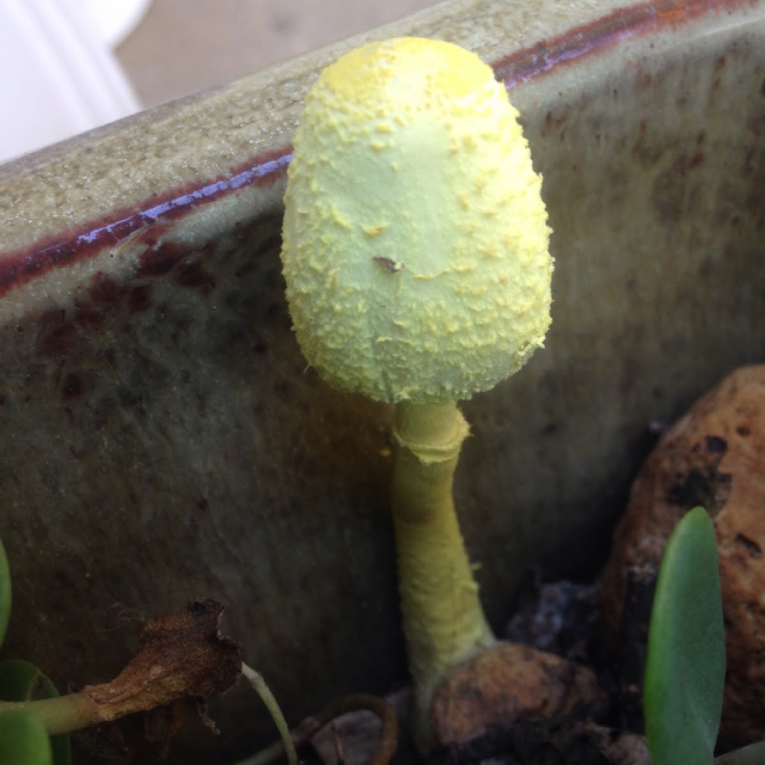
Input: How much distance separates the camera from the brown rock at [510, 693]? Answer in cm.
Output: 12.3 centimetres
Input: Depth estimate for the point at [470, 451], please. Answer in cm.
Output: 13.0 centimetres
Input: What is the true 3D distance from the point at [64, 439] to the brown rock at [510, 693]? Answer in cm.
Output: 4.6 centimetres
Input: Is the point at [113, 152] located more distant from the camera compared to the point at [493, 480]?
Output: no
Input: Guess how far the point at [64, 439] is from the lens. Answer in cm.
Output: 10.9 centimetres
